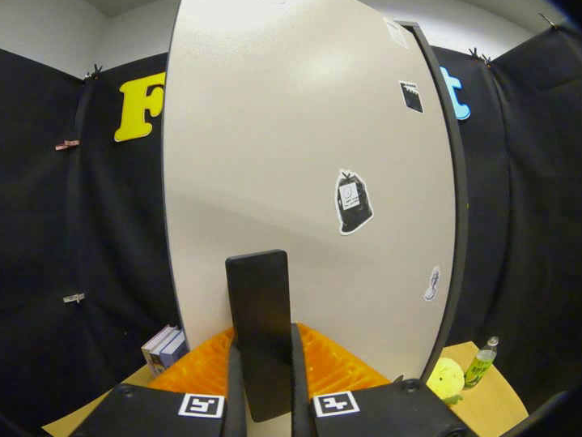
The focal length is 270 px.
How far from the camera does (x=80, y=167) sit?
2.528 feet

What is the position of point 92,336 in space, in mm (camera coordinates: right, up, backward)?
(-779, -552, -740)

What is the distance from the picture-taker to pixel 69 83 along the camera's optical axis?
26.70 inches

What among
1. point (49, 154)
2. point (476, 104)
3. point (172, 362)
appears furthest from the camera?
point (476, 104)

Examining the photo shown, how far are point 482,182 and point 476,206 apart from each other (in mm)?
110

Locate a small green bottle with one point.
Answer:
(481, 364)

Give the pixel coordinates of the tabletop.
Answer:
(494, 406)

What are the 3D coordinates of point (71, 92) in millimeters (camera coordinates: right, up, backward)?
(-918, 620, -705)

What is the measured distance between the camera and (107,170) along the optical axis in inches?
31.60

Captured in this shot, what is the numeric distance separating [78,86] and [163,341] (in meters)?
1.193

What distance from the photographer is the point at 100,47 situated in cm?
75.8

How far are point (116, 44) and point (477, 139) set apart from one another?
164.9 centimetres

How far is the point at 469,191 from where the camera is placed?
85.2 cm

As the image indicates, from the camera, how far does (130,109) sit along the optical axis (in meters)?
0.775

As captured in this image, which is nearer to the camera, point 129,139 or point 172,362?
point 172,362

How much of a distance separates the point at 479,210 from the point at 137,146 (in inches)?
51.66

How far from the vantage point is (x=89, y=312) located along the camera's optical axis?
0.754 metres

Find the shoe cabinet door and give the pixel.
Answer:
[304, 179]

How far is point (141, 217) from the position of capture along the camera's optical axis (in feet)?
2.678

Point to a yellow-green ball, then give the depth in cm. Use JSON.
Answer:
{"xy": [446, 379], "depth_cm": 47.3}
